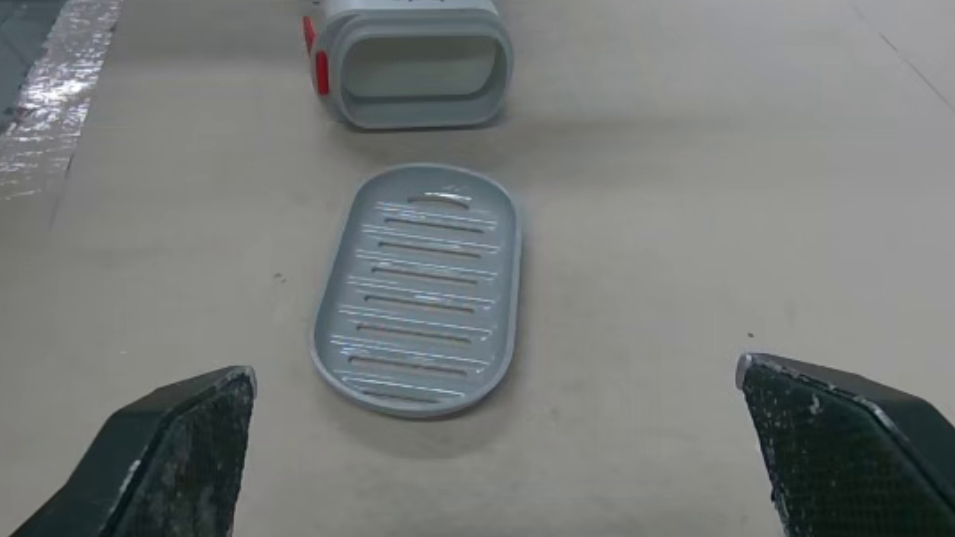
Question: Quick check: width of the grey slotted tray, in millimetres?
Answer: 56

